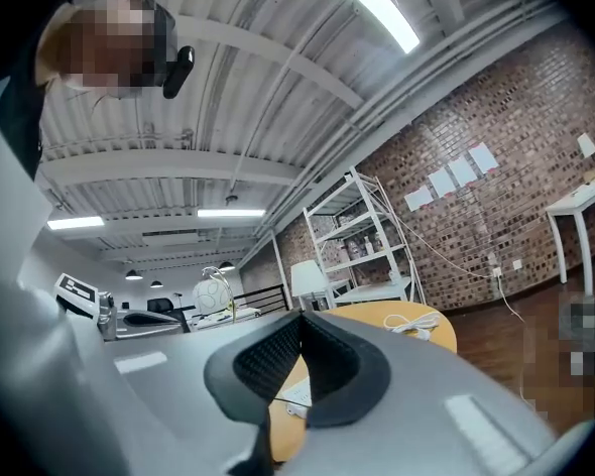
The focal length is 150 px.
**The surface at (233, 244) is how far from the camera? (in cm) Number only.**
436.5

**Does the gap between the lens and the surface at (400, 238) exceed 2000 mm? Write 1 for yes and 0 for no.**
0

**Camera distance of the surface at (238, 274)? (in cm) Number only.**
515.9

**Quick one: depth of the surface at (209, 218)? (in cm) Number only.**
298.3

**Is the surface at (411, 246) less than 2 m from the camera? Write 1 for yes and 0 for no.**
1

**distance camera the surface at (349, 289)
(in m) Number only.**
2.116

